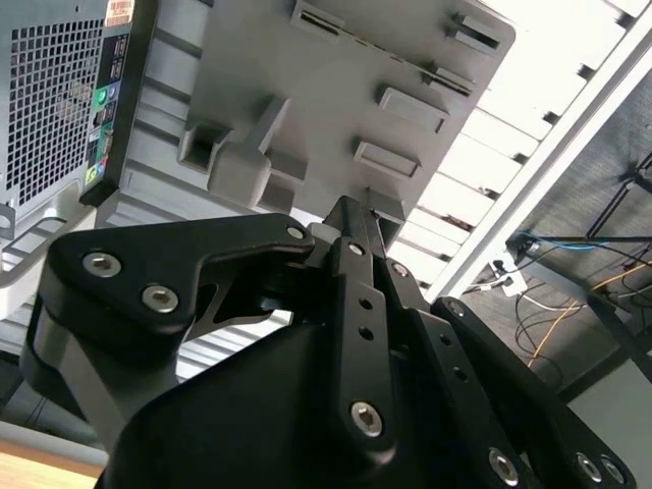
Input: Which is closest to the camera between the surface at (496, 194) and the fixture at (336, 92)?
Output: the fixture at (336, 92)
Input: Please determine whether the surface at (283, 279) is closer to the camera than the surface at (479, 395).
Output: no
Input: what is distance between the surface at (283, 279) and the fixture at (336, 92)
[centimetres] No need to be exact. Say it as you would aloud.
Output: twenty-five centimetres
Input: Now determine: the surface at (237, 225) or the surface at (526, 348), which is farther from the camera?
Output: the surface at (526, 348)
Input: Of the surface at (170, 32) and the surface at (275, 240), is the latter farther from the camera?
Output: no
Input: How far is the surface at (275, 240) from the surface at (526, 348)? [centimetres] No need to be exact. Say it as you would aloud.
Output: one hundred seventy-two centimetres
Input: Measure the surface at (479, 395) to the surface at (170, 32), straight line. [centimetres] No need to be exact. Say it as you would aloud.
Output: thirty-four centimetres
